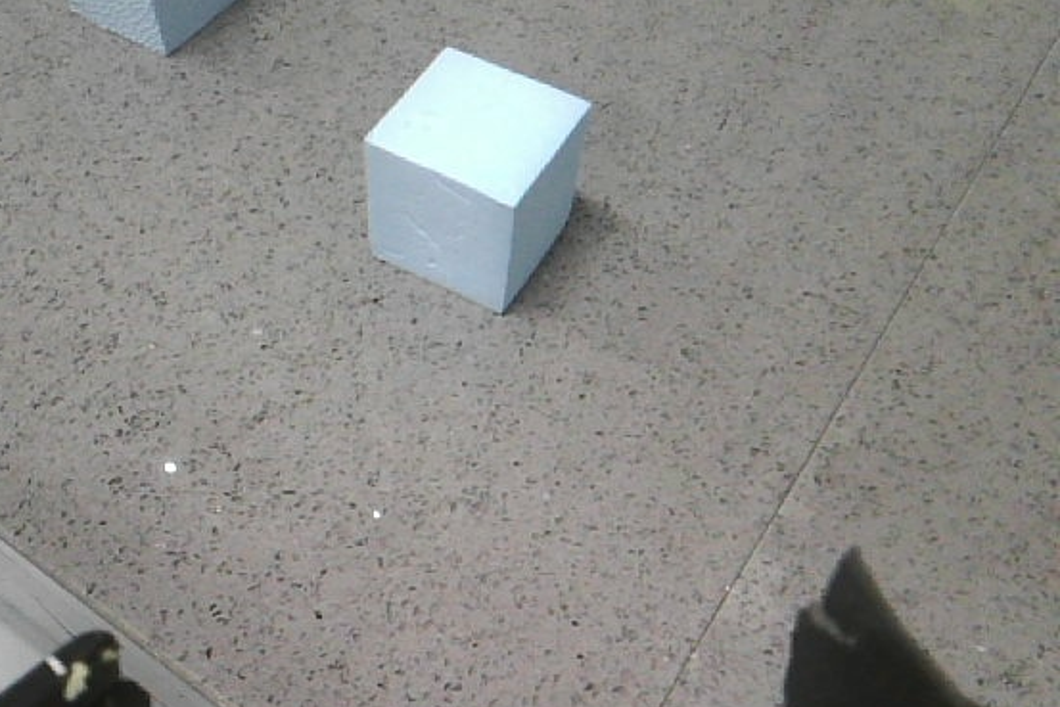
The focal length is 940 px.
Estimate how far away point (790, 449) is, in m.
0.335
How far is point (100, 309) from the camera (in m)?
0.360
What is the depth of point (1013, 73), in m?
0.443
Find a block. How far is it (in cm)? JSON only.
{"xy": [474, 154], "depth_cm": 32.4}
